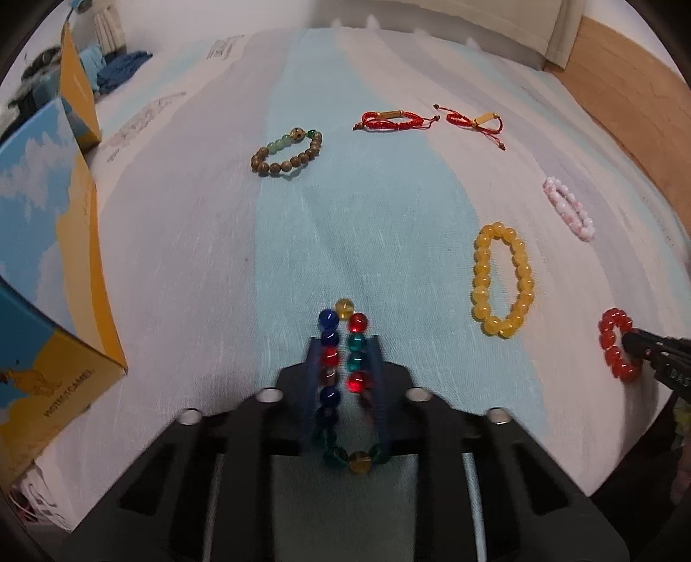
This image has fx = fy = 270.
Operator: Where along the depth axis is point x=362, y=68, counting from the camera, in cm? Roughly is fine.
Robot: 40 centimetres.
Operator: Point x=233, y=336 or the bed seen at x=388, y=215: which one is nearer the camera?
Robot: It looks like point x=233, y=336 is nearer.
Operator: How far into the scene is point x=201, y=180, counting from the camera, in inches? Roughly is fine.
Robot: About 7 inches.
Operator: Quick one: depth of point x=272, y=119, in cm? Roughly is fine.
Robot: The camera is 23 centimetres from point x=272, y=119.
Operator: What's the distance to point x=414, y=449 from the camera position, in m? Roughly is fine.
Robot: 0.06 metres from the camera.
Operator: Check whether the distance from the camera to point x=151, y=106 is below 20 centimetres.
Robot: No
